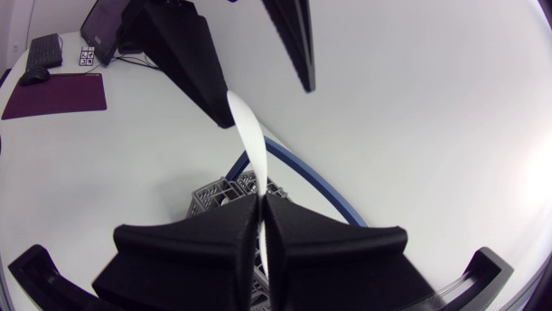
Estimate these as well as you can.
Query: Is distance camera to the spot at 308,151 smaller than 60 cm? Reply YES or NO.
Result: NO.
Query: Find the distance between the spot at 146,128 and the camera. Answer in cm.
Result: 44 cm.
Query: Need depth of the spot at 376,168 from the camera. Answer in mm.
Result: 627 mm.
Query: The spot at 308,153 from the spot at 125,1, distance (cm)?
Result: 99 cm.
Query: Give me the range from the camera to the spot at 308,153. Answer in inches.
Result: 30 in.
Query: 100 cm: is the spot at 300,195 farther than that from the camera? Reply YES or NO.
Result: NO.
